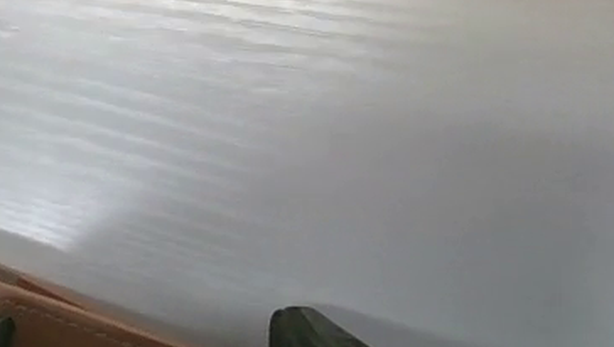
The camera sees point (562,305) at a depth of 0.160 meters.
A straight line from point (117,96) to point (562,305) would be 0.103 meters long.
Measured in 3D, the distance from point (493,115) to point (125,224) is 0.080 meters.
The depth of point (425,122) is 0.157 meters.
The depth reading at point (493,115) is 0.157 meters.
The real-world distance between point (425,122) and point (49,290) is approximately 0.090 meters.
